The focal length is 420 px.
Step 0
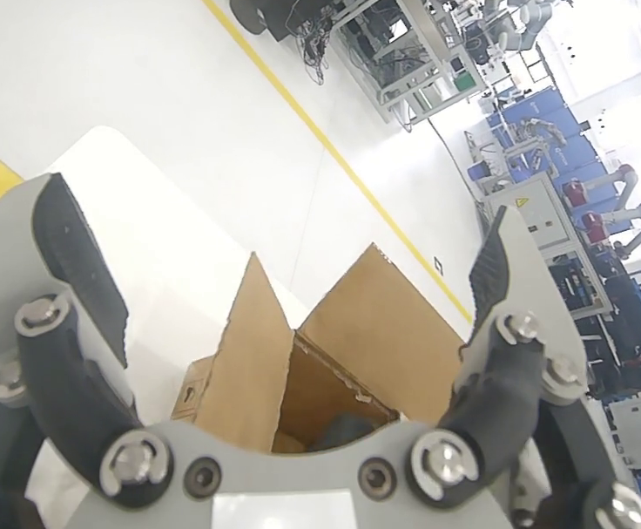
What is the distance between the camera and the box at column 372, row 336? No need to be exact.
The camera is 0.5 m from the box at column 372, row 336.
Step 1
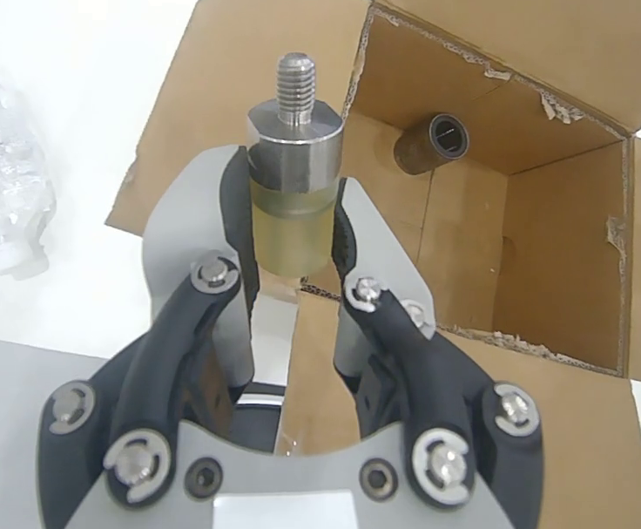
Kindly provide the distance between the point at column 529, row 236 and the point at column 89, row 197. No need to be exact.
0.5 m or so.
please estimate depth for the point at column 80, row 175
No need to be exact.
0.4 m from the camera.
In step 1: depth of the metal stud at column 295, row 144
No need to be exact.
Depth: 0.1 m.
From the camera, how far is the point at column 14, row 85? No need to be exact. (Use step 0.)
The point at column 14, row 85 sits about 1.0 m away.
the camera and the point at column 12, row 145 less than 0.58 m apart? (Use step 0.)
no
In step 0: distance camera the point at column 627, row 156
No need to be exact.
6.7 m.
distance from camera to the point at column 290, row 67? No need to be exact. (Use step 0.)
I'd estimate 2.4 m.
